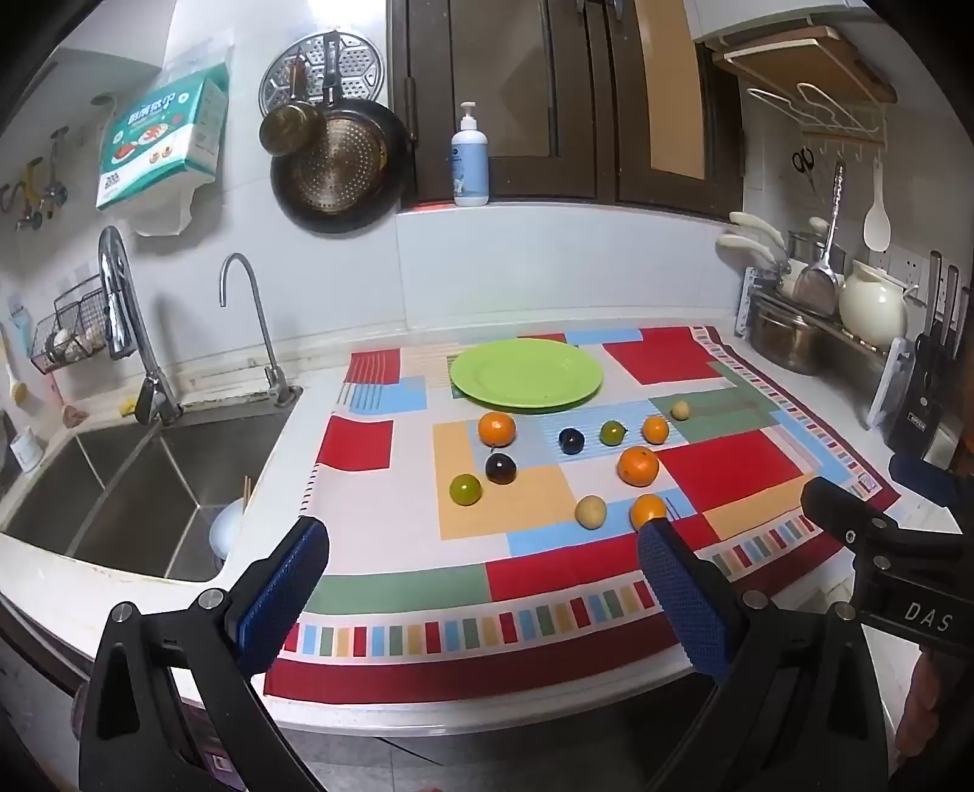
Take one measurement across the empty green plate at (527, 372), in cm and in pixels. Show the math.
Real size ≈ 21.7 cm
Edges: (450, 375), (604, 375)
Apparent size = 604 - 450 = 154 px
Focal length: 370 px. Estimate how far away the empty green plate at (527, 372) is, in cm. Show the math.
Distance = focal length · real size / apparent size = 370 · 21.7 / 154 = 52.1 cm
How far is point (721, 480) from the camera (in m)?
0.337
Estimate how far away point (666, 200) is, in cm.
61.1
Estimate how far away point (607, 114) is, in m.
0.507
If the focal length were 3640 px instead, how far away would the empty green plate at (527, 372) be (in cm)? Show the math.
Distance = focal length · real size / apparent size = 3640 · 21.7 / 154 = 512.9 cm
